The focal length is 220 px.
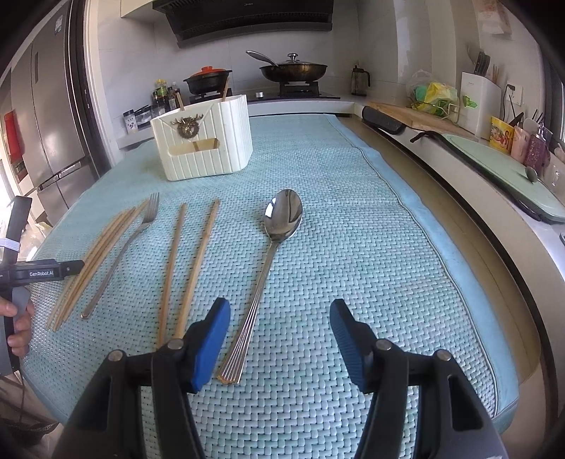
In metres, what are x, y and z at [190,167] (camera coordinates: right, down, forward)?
(-0.154, -0.133, 0.339)

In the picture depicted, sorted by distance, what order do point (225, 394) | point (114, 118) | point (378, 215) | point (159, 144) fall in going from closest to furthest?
1. point (225, 394)
2. point (378, 215)
3. point (159, 144)
4. point (114, 118)

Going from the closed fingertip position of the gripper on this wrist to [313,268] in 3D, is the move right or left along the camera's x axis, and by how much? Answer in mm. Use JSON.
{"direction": "right", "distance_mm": 29}

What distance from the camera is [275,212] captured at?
22.4 centimetres

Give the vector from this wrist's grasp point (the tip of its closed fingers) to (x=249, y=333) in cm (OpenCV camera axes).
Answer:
(-2.3, 2.8, 1.8)

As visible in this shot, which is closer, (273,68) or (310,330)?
(310,330)

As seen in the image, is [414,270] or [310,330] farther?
[414,270]

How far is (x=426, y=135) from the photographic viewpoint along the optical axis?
0.298 m

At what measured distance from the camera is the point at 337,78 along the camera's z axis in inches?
38.97

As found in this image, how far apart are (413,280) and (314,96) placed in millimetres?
865

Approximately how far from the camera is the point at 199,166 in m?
0.337

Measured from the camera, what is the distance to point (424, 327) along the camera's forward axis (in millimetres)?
134

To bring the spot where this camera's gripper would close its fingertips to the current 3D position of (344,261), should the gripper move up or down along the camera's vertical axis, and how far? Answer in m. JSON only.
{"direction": "up", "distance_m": 0.021}

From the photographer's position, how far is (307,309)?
0.525 feet

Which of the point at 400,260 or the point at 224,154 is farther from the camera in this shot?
the point at 224,154

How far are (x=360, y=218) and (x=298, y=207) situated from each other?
7.3 cm

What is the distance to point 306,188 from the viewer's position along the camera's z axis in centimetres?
29.5

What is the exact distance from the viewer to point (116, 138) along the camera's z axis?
0.696m

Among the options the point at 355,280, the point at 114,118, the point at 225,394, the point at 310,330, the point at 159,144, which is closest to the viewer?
the point at 225,394

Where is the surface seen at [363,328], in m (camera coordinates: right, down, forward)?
(0.035, 0.035, 0.081)

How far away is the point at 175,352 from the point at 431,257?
230 mm

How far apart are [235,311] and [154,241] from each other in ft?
0.479

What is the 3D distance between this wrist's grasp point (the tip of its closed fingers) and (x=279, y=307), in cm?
3.7

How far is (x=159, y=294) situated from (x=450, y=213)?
1.229ft

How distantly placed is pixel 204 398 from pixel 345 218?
0.721ft

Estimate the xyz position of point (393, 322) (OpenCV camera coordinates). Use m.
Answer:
(0.087, 0.060, 0.142)

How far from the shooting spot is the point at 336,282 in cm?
17.7
